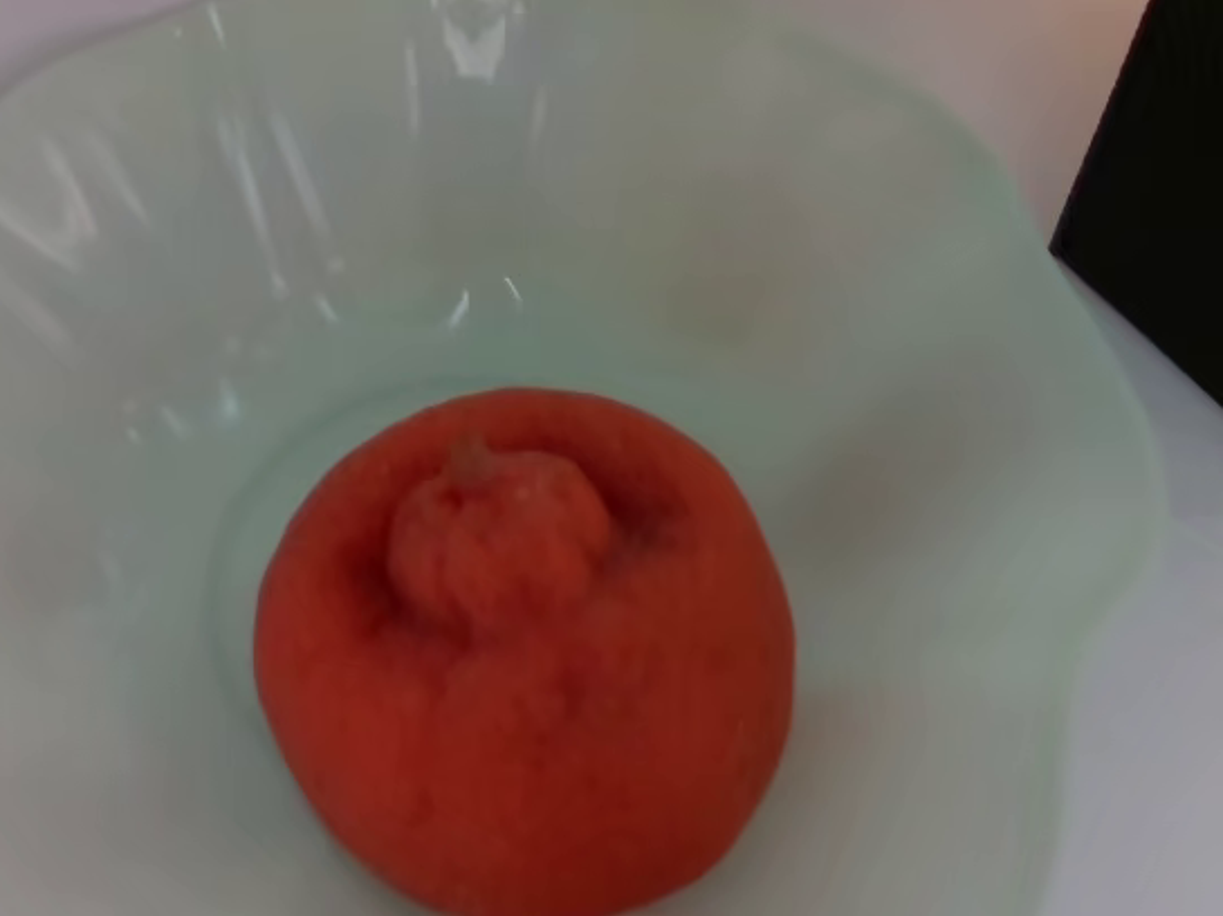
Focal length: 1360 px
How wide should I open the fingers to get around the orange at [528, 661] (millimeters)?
Around 78 millimeters.
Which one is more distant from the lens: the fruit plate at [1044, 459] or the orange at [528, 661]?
The fruit plate.
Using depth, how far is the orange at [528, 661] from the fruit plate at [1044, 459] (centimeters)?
Around 9.0 centimeters.
